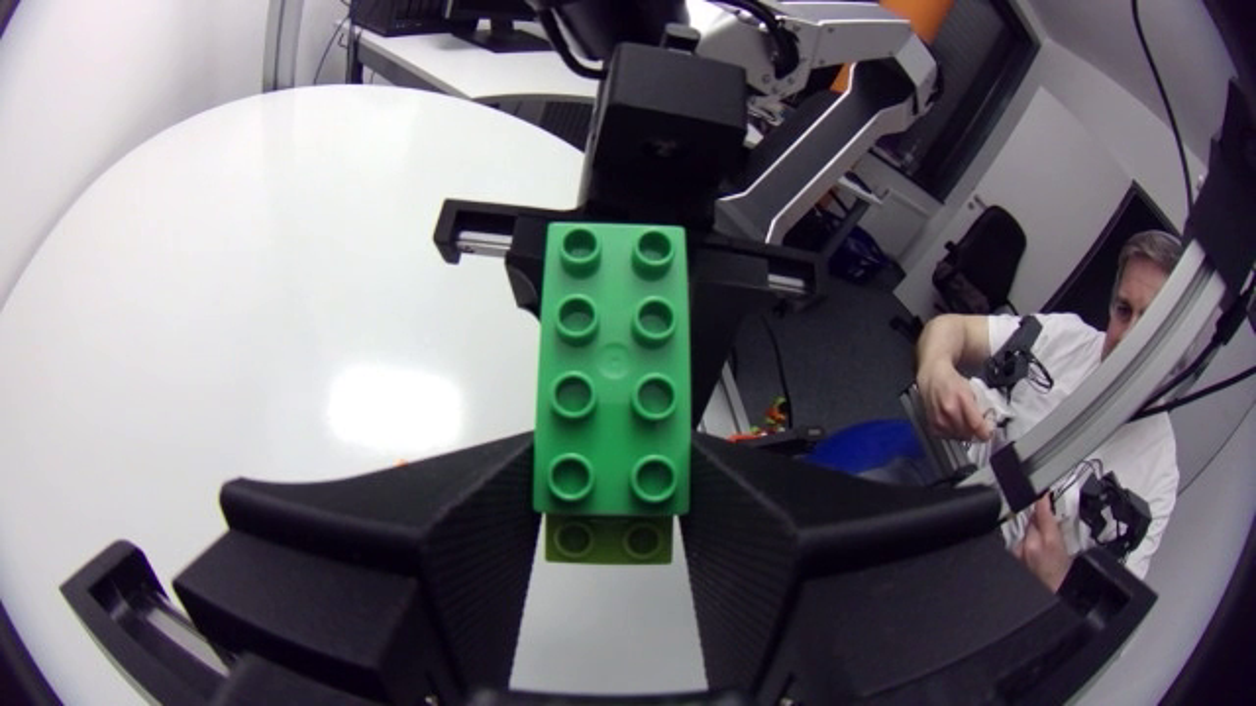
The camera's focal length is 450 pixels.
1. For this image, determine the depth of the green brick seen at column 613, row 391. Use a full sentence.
The depth of the green brick seen at column 613, row 391 is 91 mm.
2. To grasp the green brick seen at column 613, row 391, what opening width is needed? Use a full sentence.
From the image, the width of the green brick seen at column 613, row 391 is estimated at 31 mm.
